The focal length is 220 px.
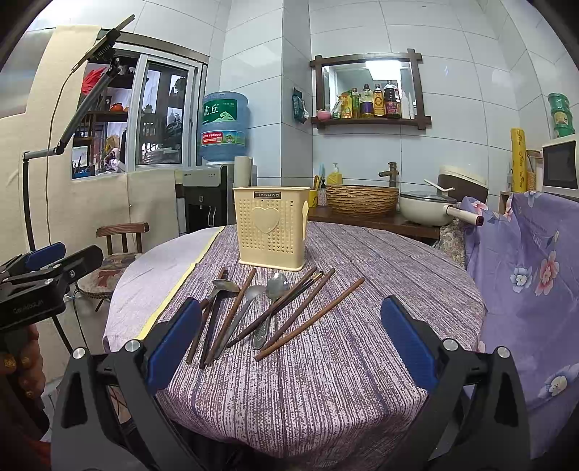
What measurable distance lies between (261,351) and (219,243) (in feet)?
1.392

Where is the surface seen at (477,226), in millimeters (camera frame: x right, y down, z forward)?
(699, -29, 611)

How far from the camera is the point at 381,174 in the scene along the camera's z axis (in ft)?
3.709

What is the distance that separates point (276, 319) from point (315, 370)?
0.099 m

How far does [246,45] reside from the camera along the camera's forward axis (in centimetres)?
105.4

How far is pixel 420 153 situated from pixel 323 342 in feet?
4.271

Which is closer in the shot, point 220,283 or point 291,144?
point 220,283

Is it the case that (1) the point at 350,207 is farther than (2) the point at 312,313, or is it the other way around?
(1) the point at 350,207

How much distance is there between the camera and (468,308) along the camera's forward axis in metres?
0.250

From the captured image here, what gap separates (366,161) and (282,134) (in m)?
0.556

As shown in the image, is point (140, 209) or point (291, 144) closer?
point (140, 209)

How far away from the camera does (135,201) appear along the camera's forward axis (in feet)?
2.983

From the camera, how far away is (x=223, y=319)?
0.872ft

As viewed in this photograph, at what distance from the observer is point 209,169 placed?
100.1 cm

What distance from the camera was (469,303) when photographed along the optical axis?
0.856 ft

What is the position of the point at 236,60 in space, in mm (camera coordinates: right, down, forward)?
(-350, -1154, 1116)

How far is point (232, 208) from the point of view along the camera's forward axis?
3.568 ft
